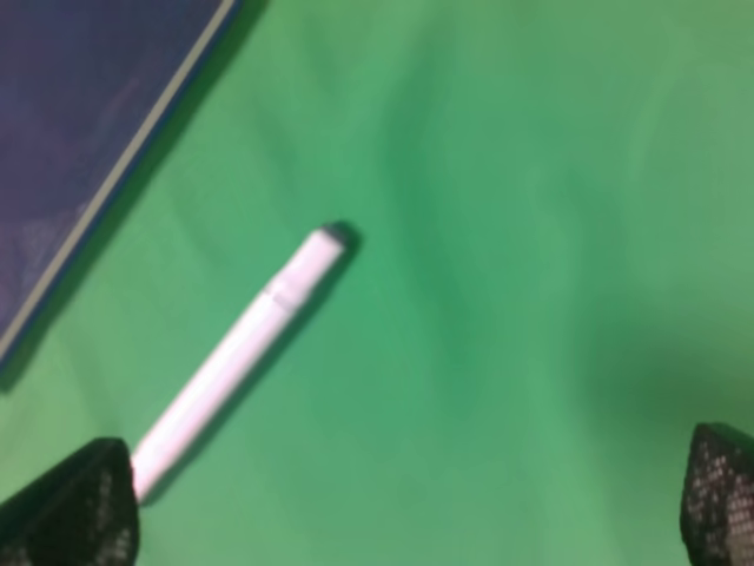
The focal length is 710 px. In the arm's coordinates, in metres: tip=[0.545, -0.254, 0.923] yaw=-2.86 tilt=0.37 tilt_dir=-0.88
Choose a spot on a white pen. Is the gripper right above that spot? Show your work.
White pen: pixel (276, 305)
Where the gripper would land: (448, 340)
Gap right in the image ≈ -0.068 m
Gap up in the image ≈ 0.014 m
Image right, in the arm's axes = (cos(yaw), sin(yaw)) = (cos(-2.86), sin(-2.86)) = (-0.961, -0.278)
Image up, in the arm's axes = (-sin(yaw), cos(yaw)) = (0.278, -0.961)
Move = gap right × image right + gap up × image up = -0.068 × (-0.961, -0.278) + 0.014 × (0.278, -0.961) = (0.069, 0.005) m
Target = tip + move = (0.545, -0.254) + (0.069, 0.005) = (0.614, -0.249) m
Length of the move = √(0.069² + 0.005²) = 0.069 m
Lined up (within 0.02 m)? 0.069 ≥ 0.02, so no
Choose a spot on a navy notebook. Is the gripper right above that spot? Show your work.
Navy notebook: pixel (92, 70)
Where the gripper would land: (448, 340)
Gap right in the image ≈ -0.139 m
Gap up in the image ≈ 0.107 m
Image right, in the arm's axes = (cos(yaw), sin(yaw)) = (cos(-2.86), sin(-2.86)) = (-0.961, -0.278)
Image up, in the arm's axes = (-sin(yaw), cos(yaw)) = (0.278, -0.961)
Move = gap right × image right + gap up × image up = -0.139 × (-0.961, -0.278) + 0.107 × (0.278, -0.961) = (0.163, -0.064) m
Target = tip + move = (0.545, -0.254) + (0.163, -0.064) = (0.708, -0.318) m
Length of the move = √(0.163² + (-0.064)²) = 0.175 m
Lined up (within 0.02 m)? 0.175 ≥ 0.02, so no
